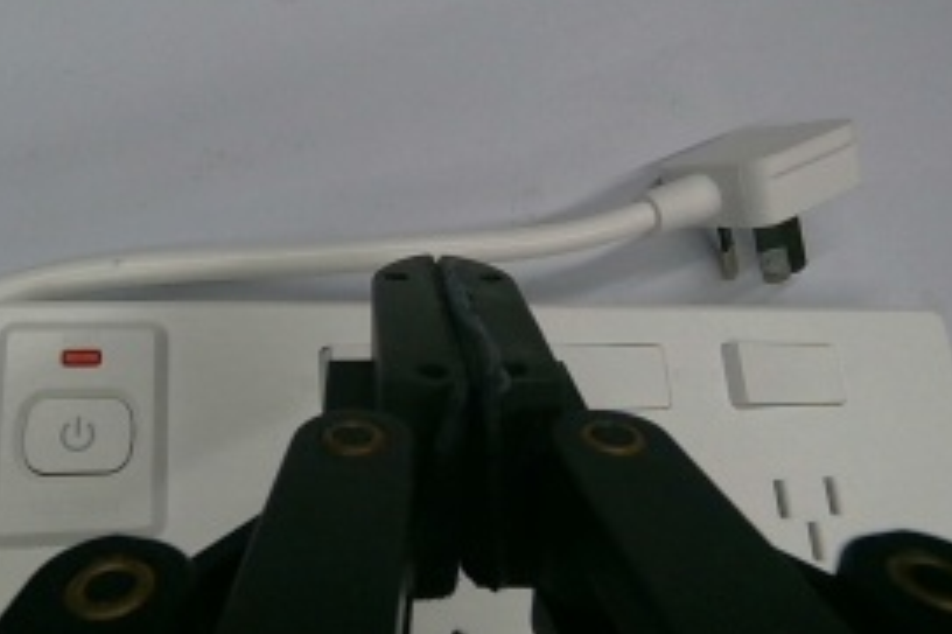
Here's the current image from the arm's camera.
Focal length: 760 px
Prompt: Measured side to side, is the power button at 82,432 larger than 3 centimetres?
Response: no

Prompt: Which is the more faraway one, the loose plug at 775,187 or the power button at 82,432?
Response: the loose plug

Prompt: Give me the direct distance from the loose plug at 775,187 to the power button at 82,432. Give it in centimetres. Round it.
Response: about 15 centimetres

